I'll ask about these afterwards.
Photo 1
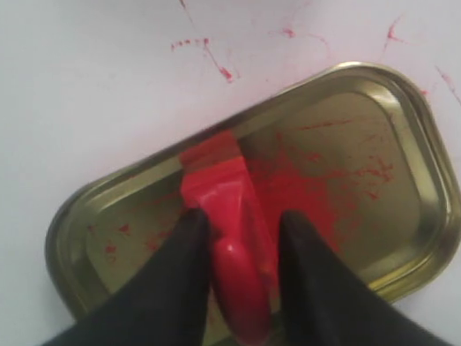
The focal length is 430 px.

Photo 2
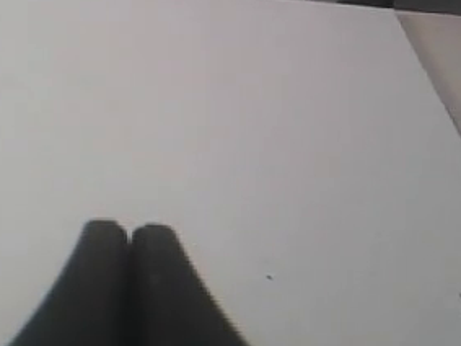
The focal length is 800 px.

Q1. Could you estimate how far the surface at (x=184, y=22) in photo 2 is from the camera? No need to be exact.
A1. roughly 694 millimetres

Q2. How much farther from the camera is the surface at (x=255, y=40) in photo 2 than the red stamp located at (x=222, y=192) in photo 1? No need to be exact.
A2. 562 millimetres

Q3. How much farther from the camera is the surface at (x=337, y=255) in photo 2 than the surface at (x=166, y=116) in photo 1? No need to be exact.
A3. 363 millimetres

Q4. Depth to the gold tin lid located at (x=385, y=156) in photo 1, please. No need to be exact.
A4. roughly 157 millimetres

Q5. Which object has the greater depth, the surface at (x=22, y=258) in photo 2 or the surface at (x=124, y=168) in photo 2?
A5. the surface at (x=124, y=168) in photo 2

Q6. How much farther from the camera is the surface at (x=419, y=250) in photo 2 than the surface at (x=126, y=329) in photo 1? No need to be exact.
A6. 453 millimetres

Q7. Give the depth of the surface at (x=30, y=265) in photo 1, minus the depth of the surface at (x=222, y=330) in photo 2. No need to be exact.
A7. 68 millimetres

